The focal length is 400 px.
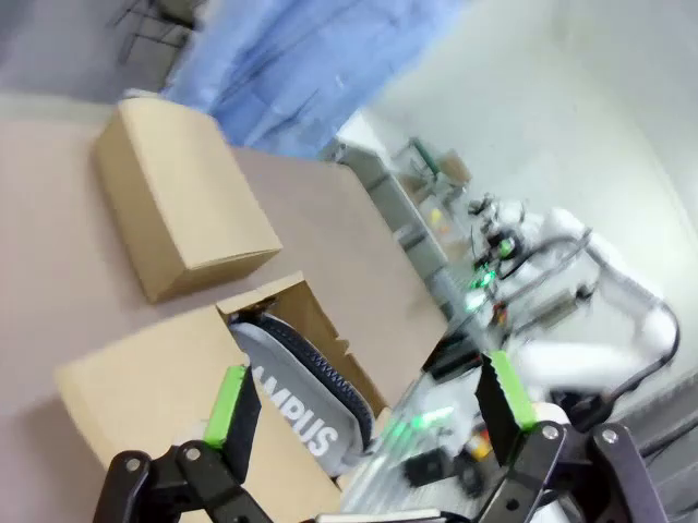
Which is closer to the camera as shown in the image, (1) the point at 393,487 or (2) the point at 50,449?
(2) the point at 50,449

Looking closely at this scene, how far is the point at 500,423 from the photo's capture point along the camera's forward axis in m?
0.107

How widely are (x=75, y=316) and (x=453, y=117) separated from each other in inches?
175.32

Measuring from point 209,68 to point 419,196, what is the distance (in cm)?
179.0

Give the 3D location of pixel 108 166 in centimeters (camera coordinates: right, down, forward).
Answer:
(-29.7, -12.5, 41.6)

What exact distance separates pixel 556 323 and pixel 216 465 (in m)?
3.088

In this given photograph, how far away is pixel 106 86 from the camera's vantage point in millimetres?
1486

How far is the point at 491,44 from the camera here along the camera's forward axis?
11.872 feet

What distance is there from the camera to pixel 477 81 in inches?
156.54

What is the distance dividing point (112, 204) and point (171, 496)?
445mm

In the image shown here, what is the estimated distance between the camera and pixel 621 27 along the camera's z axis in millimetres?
2538

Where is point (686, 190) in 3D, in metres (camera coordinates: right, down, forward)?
(3.571, -0.816, 3.020)

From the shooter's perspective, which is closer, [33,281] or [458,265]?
[33,281]

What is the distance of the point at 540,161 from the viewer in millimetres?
3923

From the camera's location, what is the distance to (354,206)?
1.084 meters

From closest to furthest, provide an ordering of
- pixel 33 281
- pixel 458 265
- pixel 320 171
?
pixel 33 281 < pixel 320 171 < pixel 458 265

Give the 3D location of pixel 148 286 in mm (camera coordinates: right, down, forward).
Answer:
(-231, 22, 418)

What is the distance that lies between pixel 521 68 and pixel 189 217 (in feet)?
14.770

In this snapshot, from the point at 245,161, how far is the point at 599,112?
14.189ft

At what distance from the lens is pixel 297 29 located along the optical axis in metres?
0.636

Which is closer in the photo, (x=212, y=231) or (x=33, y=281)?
(x=33, y=281)

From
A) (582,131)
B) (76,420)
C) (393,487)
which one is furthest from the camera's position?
(582,131)

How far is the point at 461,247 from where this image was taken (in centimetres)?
251.4
